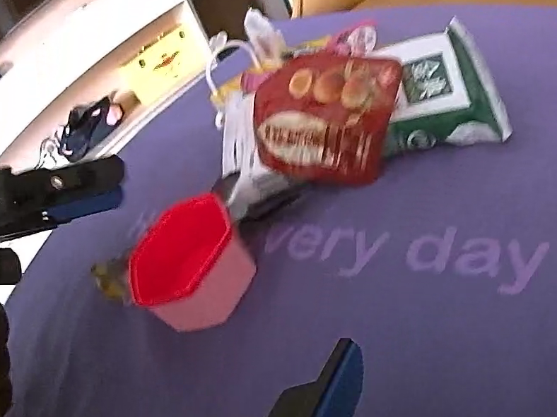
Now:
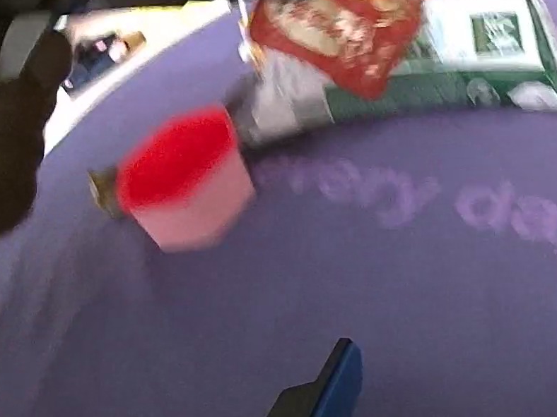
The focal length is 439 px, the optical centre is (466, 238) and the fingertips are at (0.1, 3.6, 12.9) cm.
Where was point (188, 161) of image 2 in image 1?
[188, 249]
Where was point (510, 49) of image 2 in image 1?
[439, 91]
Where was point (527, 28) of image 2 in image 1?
[453, 67]
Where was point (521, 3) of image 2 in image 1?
[445, 43]
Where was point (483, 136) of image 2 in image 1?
[423, 181]
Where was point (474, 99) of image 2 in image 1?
[412, 145]
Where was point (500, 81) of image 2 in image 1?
[432, 125]
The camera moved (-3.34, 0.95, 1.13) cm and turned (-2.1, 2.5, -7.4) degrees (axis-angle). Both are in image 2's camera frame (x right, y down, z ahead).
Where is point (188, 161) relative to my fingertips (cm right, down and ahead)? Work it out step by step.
Match in image 1: (188, 249)
Lens distortion: too large to triangulate
Depth by eye ~ 17.7 cm
Right of the camera ~ -13.3 cm
Down from the camera ~ -3.7 cm
From the fingertips = (right, down, depth) - fingertips = (-13.3, -3.7, 17.7) - (0.1, 3.6, 12.9) = (-13.4, -7.3, 4.8) cm
Would closing now pinch that exact spot? no
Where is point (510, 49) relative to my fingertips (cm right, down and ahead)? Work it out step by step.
Match in image 1: (439, 91)
Lens distortion: noticeable, but triangulation still works here
Without the rotation = (439, 91) rotated by (2.1, -2.5, 7.4) degrees = (440, 69)
Shift in x = 440 - 510 = -70 px
Pixels from centre = 440 - 466 = -26 px
Depth = (focal length * move right - pixels from centre * move ahead) / shift = (439 * (-3.34) - (-26) * 1.13) / (-70) = (-1466.26 - (-29.38)) / (-70) = -1436.88 / (-70) = 20.5 cm
Right of the camera ~ 2.2 cm
Down from the camera ~ -9.6 cm
From the fingertips = (right, down, depth) - fingertips = (2.2, -9.6, 20.5) - (0.1, 3.6, 12.9) = (2.1, -13.2, 7.6) cm
Would closing now pinch that exact spot? no
